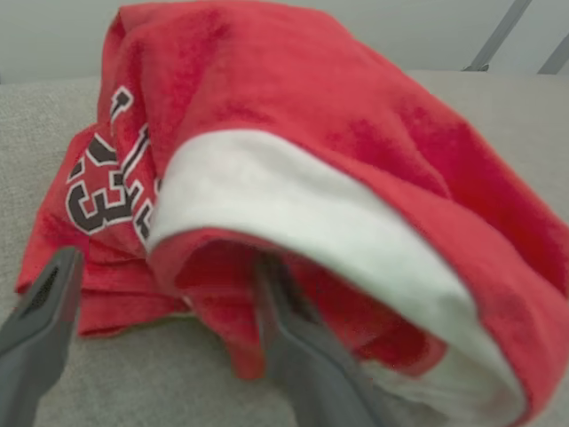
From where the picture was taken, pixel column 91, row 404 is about 11.8 cm away.
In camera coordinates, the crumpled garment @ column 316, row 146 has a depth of 9.6 cm.
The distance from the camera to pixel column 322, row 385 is 7.2 cm.
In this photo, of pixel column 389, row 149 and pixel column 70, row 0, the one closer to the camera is pixel column 389, row 149.
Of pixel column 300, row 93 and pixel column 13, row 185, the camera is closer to pixel column 300, row 93.
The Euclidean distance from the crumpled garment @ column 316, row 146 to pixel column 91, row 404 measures 9.7 cm.
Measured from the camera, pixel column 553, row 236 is 14.3 cm away.
